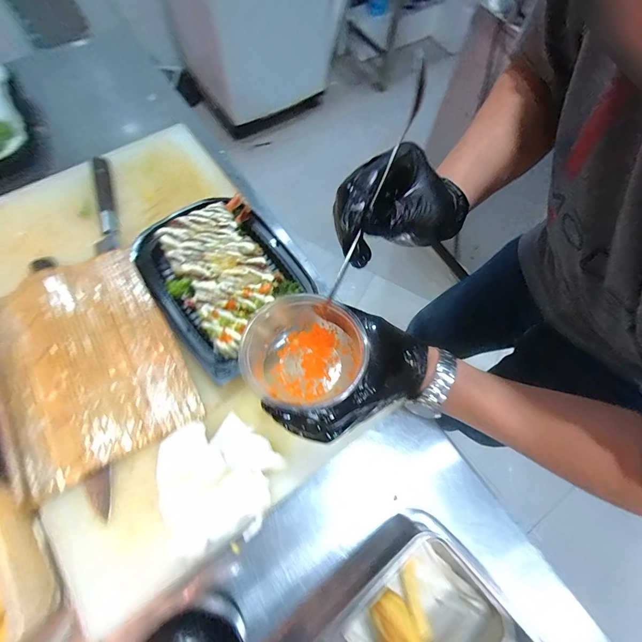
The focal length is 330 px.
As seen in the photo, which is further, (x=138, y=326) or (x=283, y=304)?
(x=138, y=326)

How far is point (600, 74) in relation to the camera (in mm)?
237

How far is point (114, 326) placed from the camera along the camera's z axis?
0.42 metres

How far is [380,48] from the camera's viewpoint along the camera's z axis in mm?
1868

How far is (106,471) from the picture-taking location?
0.36m

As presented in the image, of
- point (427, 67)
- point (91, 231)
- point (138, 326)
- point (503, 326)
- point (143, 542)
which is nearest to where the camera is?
point (143, 542)

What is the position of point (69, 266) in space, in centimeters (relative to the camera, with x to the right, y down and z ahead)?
(-33.0, -7.1, 43.6)

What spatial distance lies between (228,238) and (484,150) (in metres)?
0.32

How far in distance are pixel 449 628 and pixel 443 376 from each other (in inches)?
9.90

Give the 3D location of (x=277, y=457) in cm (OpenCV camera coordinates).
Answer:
(-4.8, 14.9, 36.3)

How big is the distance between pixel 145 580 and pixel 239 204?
45.7 centimetres

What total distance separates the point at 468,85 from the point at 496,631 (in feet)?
4.02

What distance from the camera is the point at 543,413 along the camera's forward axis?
30.0 centimetres

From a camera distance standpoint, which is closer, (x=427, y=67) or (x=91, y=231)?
(x=91, y=231)

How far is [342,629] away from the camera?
291 millimetres

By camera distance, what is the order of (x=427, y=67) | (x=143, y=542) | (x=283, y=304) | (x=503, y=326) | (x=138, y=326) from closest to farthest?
(x=283, y=304), (x=143, y=542), (x=138, y=326), (x=503, y=326), (x=427, y=67)

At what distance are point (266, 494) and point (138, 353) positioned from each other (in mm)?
226

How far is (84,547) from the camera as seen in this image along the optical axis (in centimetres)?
34.4

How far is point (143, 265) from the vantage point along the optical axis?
452mm

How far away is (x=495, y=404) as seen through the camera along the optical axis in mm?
312

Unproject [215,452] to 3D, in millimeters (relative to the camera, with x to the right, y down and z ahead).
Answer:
(-115, 144, 363)

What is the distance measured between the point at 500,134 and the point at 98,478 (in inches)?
21.63

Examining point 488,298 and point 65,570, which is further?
point 488,298
